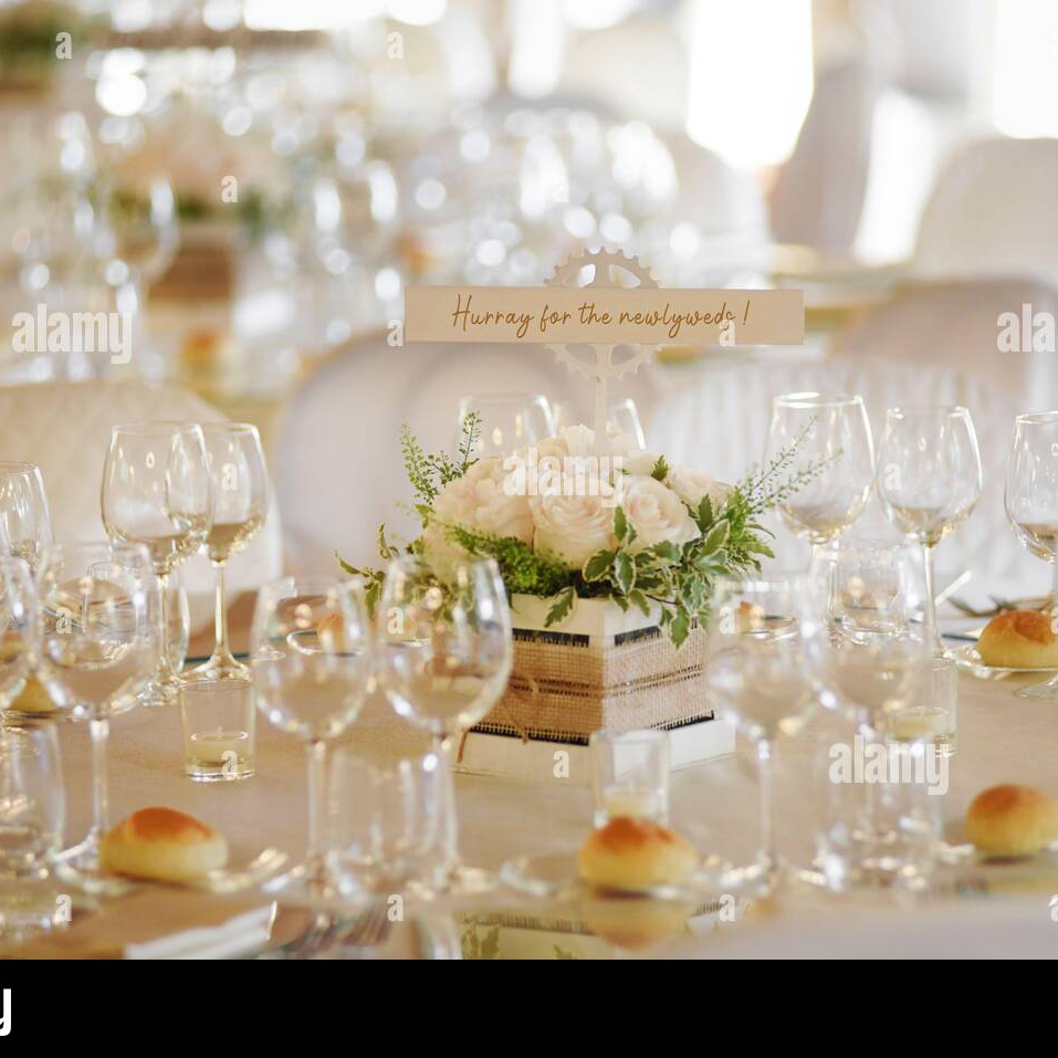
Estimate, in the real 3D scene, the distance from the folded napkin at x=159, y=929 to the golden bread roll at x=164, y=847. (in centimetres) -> 7.0 centimetres
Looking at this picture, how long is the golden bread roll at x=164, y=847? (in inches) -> 2.9 inches
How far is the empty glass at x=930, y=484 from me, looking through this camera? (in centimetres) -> 219.5 centimetres
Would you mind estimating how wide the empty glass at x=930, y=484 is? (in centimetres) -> 7.8 centimetres
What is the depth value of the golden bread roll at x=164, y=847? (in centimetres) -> 172.0 centimetres
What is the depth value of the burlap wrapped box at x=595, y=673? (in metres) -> 1.925 metres
